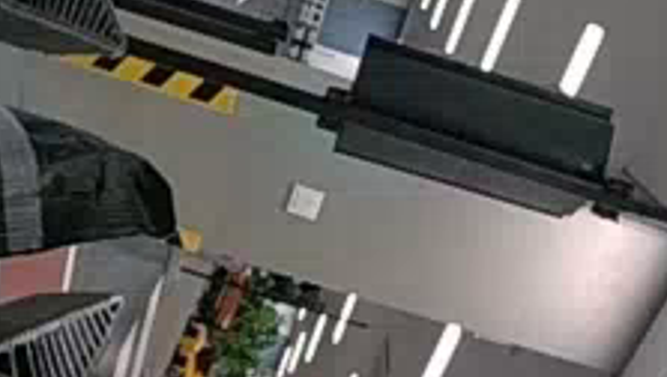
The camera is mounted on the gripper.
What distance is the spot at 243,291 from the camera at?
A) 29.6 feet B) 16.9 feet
A

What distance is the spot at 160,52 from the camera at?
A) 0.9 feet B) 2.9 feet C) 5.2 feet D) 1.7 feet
C

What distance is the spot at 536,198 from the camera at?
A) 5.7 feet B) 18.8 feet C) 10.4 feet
A

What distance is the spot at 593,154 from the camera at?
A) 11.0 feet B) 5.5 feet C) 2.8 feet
B

